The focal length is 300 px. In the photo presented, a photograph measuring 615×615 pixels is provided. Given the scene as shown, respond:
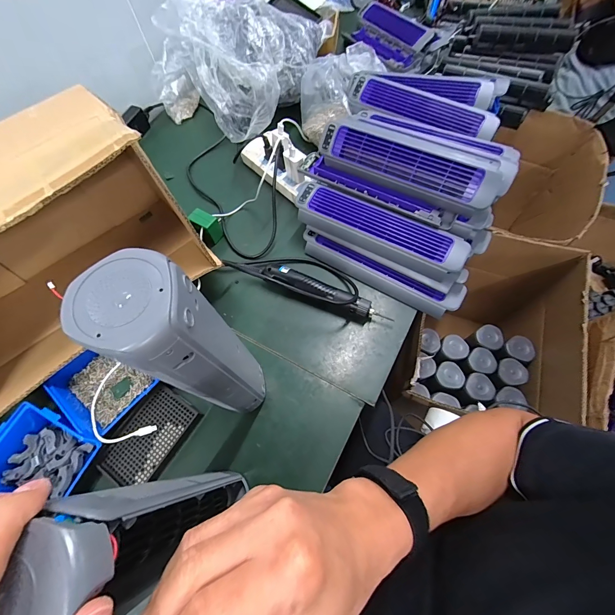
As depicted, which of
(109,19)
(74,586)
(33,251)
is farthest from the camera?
(109,19)

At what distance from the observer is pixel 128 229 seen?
646 mm

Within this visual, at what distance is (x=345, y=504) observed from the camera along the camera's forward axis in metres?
0.209

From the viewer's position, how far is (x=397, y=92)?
61.5 centimetres

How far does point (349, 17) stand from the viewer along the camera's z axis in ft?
3.328

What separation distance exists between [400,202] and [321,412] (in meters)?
0.367

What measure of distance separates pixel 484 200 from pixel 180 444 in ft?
1.915

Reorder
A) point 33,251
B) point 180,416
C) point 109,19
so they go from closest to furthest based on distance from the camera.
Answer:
1. point 180,416
2. point 33,251
3. point 109,19

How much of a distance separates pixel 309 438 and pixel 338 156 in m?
0.476

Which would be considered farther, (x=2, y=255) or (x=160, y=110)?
(x=160, y=110)

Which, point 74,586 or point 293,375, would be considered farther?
point 293,375

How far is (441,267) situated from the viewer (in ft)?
1.560

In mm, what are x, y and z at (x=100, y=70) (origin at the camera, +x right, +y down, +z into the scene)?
(-513, -588, 754)

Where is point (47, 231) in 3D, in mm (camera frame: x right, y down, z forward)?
(-496, -145, 582)

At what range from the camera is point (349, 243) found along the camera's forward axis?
21.54 inches

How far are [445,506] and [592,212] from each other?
3.447ft

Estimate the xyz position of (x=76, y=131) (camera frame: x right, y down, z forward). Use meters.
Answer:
(-0.293, -0.223, 0.386)

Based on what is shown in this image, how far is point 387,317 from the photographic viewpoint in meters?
0.529

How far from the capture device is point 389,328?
1.707 feet

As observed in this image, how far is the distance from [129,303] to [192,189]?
0.561m

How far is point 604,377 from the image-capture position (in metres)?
0.687

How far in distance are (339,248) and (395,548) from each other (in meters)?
0.448
